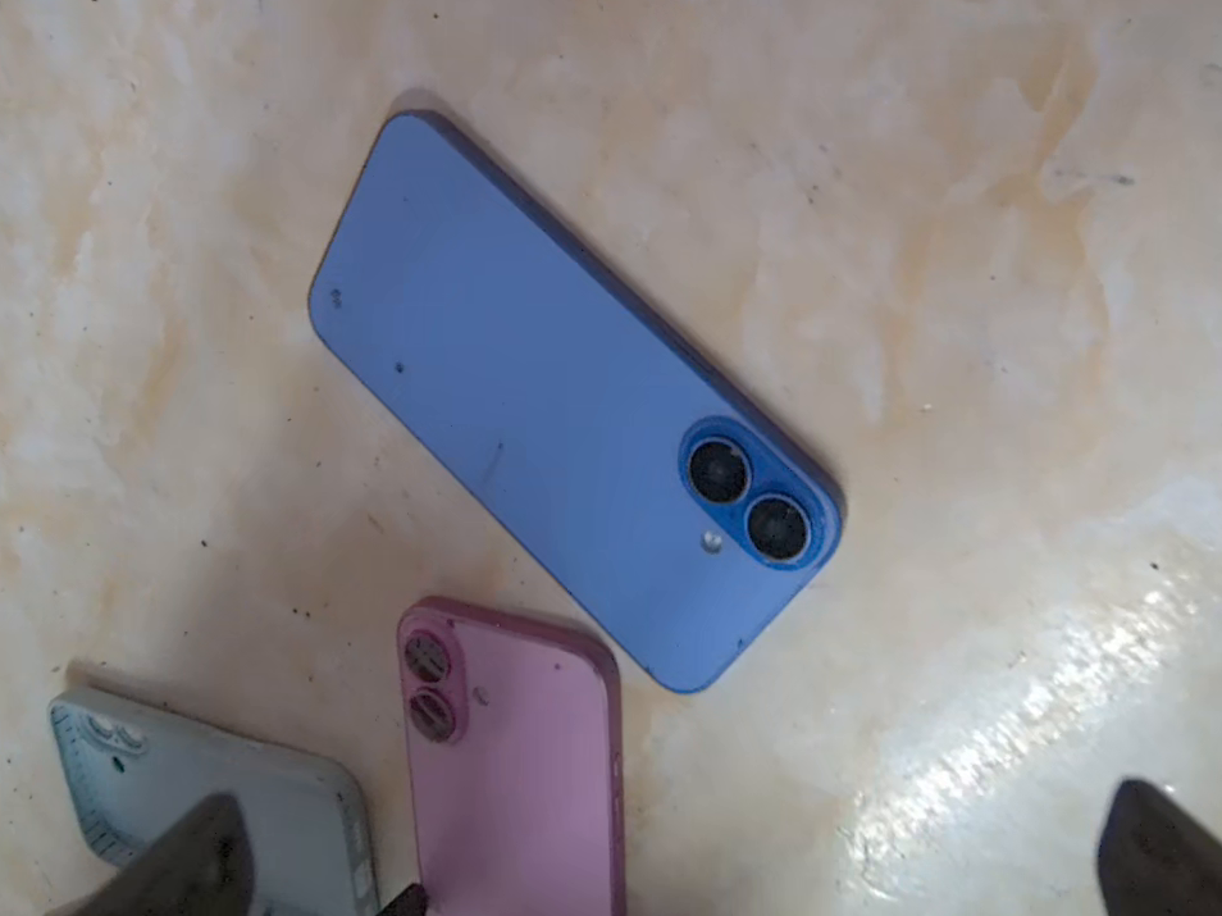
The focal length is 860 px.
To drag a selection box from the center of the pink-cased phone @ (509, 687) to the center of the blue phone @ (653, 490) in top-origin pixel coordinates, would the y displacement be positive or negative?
negative
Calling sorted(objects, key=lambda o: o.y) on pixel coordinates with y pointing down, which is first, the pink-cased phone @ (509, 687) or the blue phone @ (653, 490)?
the blue phone
